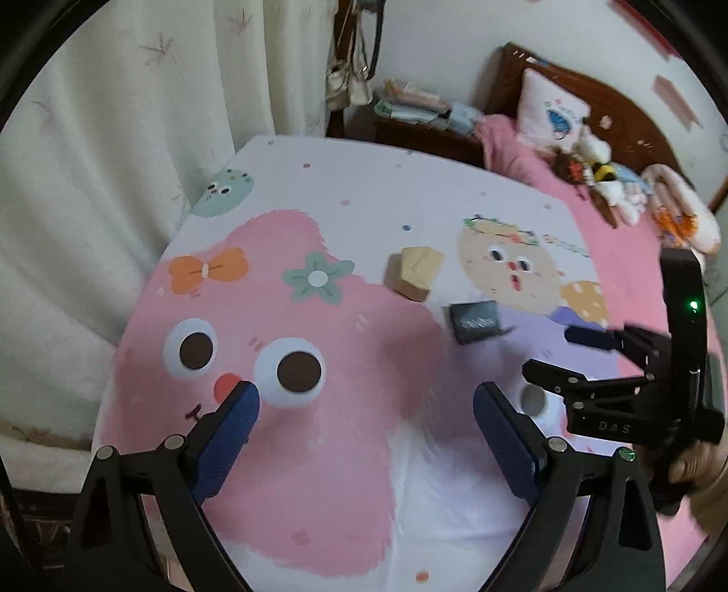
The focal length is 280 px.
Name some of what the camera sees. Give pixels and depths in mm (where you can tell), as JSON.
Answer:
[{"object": "tan cardboard box", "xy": [414, 273], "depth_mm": 283}, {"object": "wooden-headboard bed", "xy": [605, 109]}]

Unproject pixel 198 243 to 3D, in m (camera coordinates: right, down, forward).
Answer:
(-0.212, -0.083, 0.312)

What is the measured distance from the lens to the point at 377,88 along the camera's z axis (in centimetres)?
101.7

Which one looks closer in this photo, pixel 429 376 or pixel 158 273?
pixel 429 376

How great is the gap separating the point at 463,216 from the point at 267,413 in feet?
1.162

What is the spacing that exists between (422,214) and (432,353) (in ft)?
0.647

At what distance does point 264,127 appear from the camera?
454 mm

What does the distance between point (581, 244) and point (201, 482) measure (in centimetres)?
58.2

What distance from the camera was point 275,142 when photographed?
1.437 feet

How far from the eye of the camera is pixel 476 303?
0.952 feet

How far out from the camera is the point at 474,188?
1.361 ft

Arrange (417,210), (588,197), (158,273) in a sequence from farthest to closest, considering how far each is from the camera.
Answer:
1. (588,197)
2. (417,210)
3. (158,273)

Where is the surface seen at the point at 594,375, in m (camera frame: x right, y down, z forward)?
(0.305, 0.089, 0.267)

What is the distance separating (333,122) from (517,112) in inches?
33.46

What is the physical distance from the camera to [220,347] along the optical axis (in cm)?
25.3

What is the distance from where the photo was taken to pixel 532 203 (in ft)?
1.384

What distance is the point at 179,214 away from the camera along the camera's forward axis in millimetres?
319

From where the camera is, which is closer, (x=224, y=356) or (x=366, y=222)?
(x=224, y=356)
